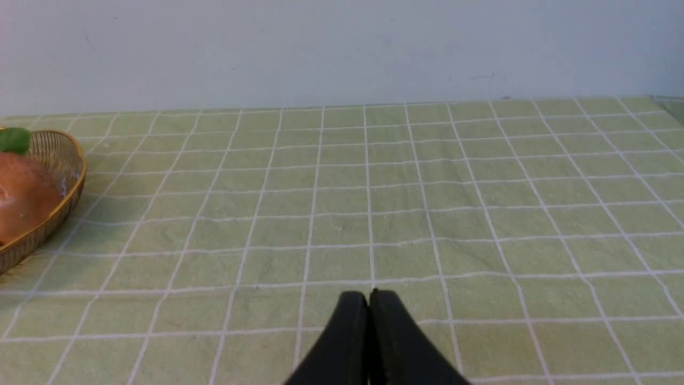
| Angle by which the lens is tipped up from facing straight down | 55 deg |
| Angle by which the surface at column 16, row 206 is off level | 71 deg |
